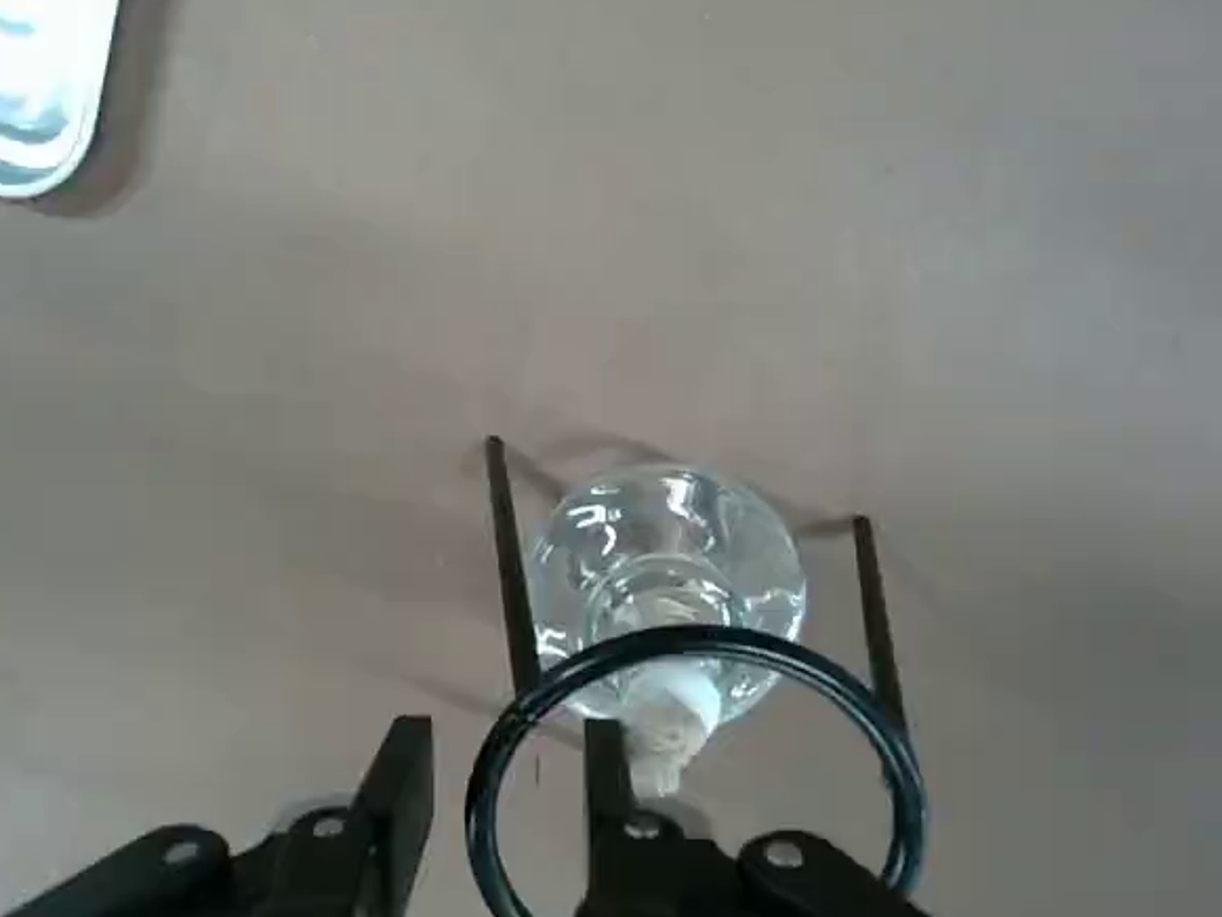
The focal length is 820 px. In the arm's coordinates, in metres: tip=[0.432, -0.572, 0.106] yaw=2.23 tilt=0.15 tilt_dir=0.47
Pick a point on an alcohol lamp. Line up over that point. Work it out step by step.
Alcohol lamp: at (671, 579)
Where the gripper would land: (509, 762)
Gap right in the image ≈ 0.036 m
Gap up in the image ≈ 0.017 m
Image right, in the arm's axes = (cos(yaw), sin(yaw)) = (cos(2.23), sin(2.23)) = (-0.612, 0.790)
Image up, in the arm's axes = (-sin(yaw), cos(yaw)) = (-0.790, -0.612)
Move = gap right * image right + gap up * image up = 0.036 * (-0.612, 0.790) + 0.017 * (-0.790, -0.612) = (-0.035, 0.018) m
Target = tip + move = (0.432, -0.572) + (-0.035, 0.018) = (0.397, -0.554) m
Distance to move = sqrt((-0.035)^2 + 0.018^2) = 0.039 m
Lined up already (within 0.02 m)? 0.039 >= 0.02, so no
